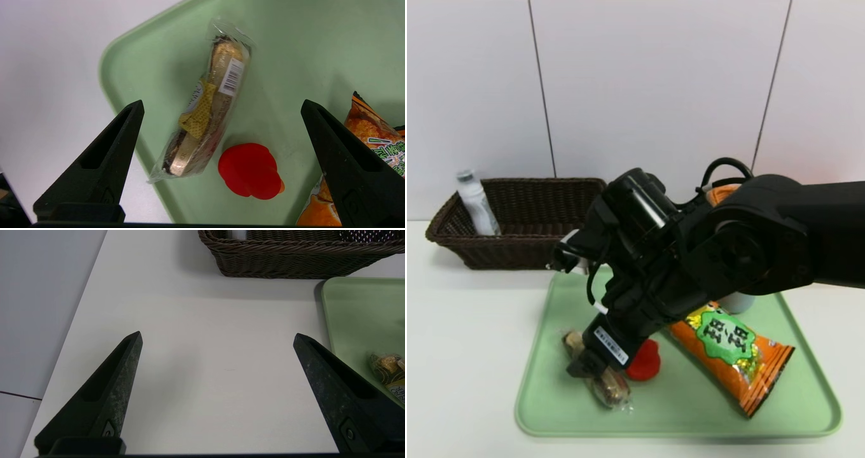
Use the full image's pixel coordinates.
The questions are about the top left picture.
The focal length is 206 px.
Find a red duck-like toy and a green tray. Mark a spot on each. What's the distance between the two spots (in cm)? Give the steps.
Red duck-like toy: at (250, 171), depth ≈ 15.8 cm
Green tray: at (300, 47), depth ≈ 17.8 cm
Gap in the image plane ≈ 11.3 cm
Depth gap = 17.8 − 15.8 = 2.0 cm
Straight-line distance = √(gap in the image plane² + depth gap²) = √(11.3² + 2.0²) = 11.5 cm
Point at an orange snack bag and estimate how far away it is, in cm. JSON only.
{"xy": [373, 133], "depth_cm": 13.3}
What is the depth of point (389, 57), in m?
0.174
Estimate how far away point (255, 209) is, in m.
0.192
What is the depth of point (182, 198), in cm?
19.5
